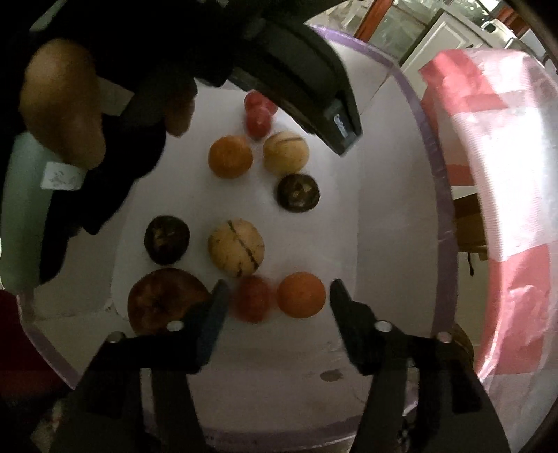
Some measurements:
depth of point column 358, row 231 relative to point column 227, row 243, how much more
2.1 inches
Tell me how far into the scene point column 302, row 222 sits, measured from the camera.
7.6 inches
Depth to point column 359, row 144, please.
8.6 inches
